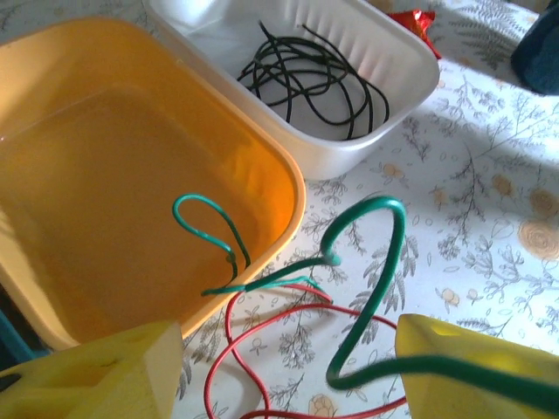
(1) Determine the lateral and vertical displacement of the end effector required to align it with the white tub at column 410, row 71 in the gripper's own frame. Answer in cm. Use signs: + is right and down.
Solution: 11.1, -5.2
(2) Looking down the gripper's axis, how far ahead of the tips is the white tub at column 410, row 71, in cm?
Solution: 25.4
